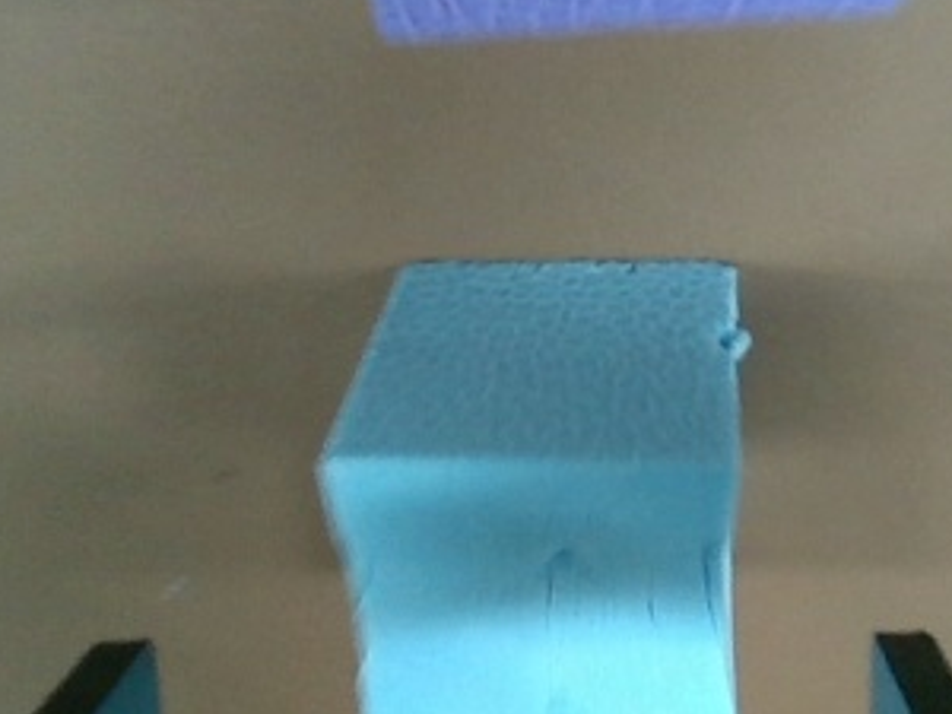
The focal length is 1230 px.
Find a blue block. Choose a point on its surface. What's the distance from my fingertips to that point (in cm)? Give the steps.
Where the fingertips would meet: pixel (517, 661), depth ≈ 16.4 cm
Blue block: pixel (531, 461), depth ≈ 16.9 cm
Ahead = object depth − fingertip depth = 16.9 − 16.4 = 0.5 cm
Right of the fingertips ≈ 0.2 cm
Down from the fingertips ≈ -2.6 cm
Straight-line distance = √(ahead² + right² + down²) = √(0.5² + 0.2² + (-2.6)²) = 2.7 cm
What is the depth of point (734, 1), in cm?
13.6
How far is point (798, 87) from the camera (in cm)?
20.4
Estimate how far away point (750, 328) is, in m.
0.224
